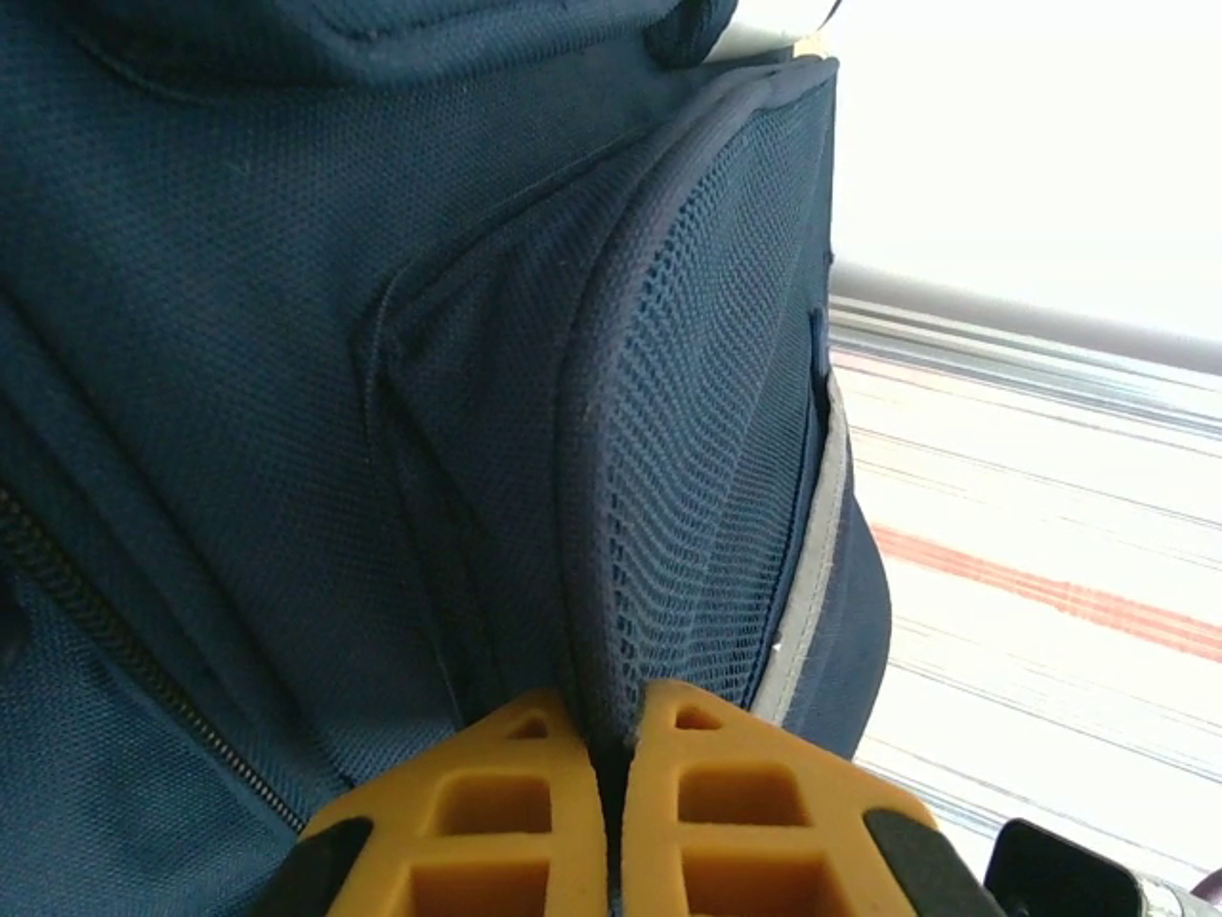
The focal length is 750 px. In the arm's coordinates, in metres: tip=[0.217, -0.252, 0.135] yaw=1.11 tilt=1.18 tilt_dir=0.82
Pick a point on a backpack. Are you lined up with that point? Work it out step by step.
Backpack: at (422, 405)
Spot straight below the gripper: (472, 670)
Gap right in the image ≈ 0.013 m, ignoring height (the point only appears left of the landing spot because of the viewpoint)
Gap up in the image ≈ 0.032 m
Image right, in the arm's axes = (cos(yaw), sin(yaw)) = (cos(1.11), sin(1.11)) = (0.445, 0.896)
Image up, in the arm's axes = (-sin(yaw), cos(yaw)) = (-0.896, 0.445)
Move = gap right × image right + gap up × image up = 0.013 × (0.445, 0.896) + 0.032 × (-0.896, 0.445) = (-0.023, 0.026) m
Goal = tip + move = (0.217, -0.252) + (-0.023, 0.026) = (0.194, -0.226) m
Length of the move = √((-0.023)² + 0.026²) = 0.035 m
Lined up (within 0.02 m)? 0.035 ≥ 0.02, so no
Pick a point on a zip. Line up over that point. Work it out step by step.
Zip: at (41, 558)
Spot straight below the gripper: (472, 670)
Gap right in the image ≈ -0.021 m
Gap up in the image ≈ 0.026 m
Image right, in the arm's axes = (cos(yaw), sin(yaw)) = (cos(1.11), sin(1.11)) = (0.445, 0.896)
Image up, in the arm's axes = (-sin(yaw), cos(yaw)) = (-0.896, 0.445)
Move = gap right × image right + gap up × image up = -0.021 × (0.445, 0.896) + 0.026 × (-0.896, 0.445) = (-0.033, -0.007) m
Goal = tip + move = (0.217, -0.252) + (-0.033, -0.007) = (0.184, -0.259) m
Length of the move = √((-0.033)² + (-0.007)²) = 0.034 m
Already lined up (within 0.02 m)? 0.034 ≥ 0.02, so no
